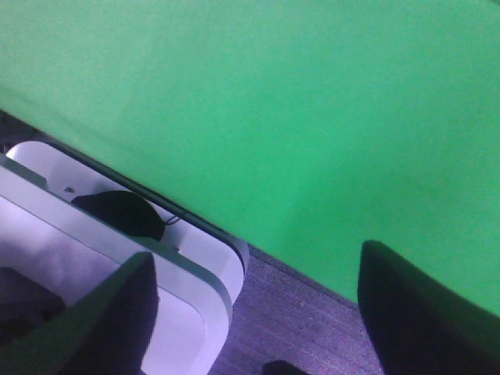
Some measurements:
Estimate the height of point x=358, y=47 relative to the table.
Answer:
Roughly 0.0 inches
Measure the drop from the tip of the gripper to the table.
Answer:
Roughly 6.9 inches
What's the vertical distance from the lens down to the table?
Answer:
Roughly 11.5 inches
